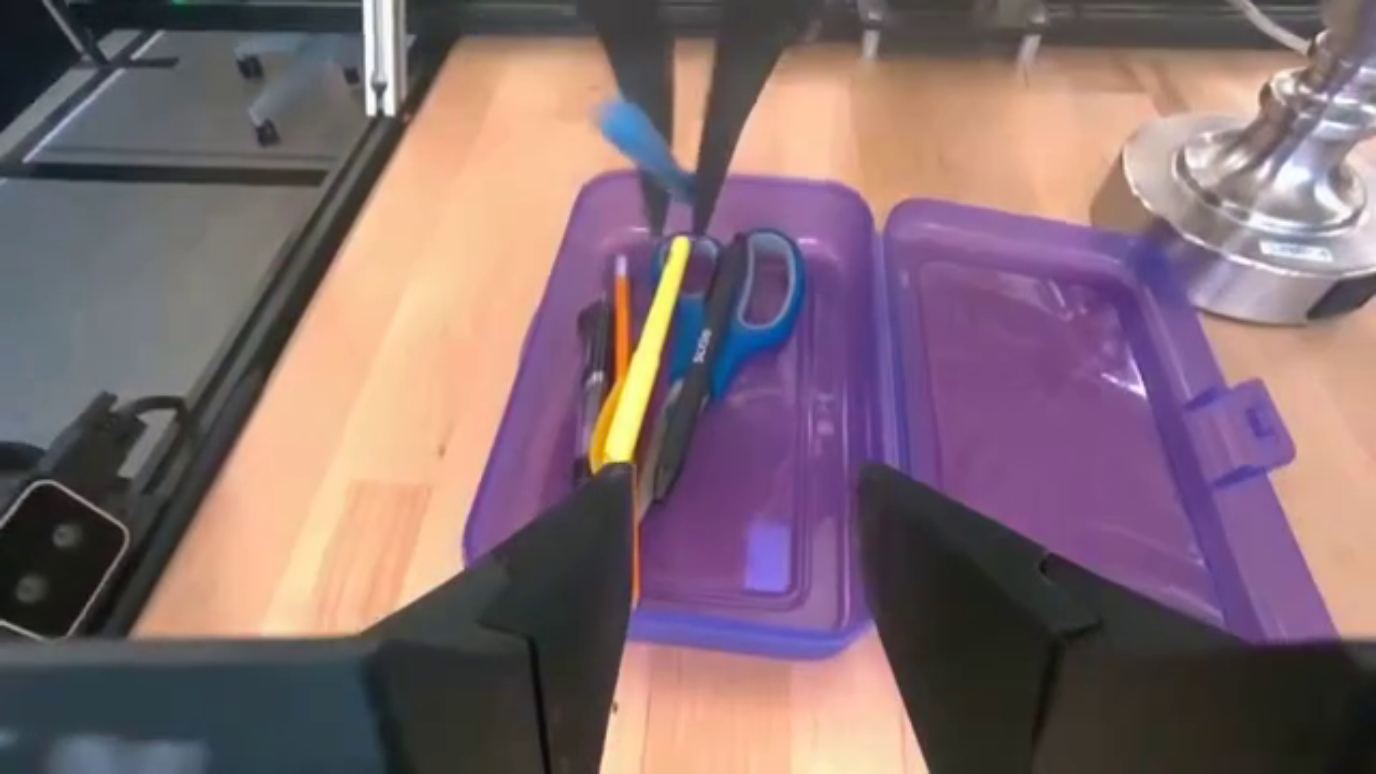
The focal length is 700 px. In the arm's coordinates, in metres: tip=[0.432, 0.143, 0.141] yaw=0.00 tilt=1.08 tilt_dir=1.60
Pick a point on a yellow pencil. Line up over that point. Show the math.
Yellow pencil: at (648, 355)
Going straight down, the gripper lands at: (742, 748)
Offset right in the image ≈ -0.034 m
Offset up in the image ≈ 0.143 m
Image right, in the arm's axes = (cos(yaw), sin(yaw)) = (cos(0.00), sin(0.00)) = (1.000, 0.000)
Image up, in the arm's axes = (-sin(yaw), cos(yaw)) = (0.000, 1.000)
Move = offset right × image right + offset up × image up = -0.034 × (1.000, 0.000) + 0.143 × (0.000, 1.000) = (-0.034, 0.143) m
Goal = tip + move = (0.432, 0.143) + (-0.034, 0.143) = (0.398, 0.286) m
Distance to move = √((-0.034)² + 0.143²) = 0.147 m
Lined up before moving (within 0.02 m)? 0.147 ≥ 0.02, so no
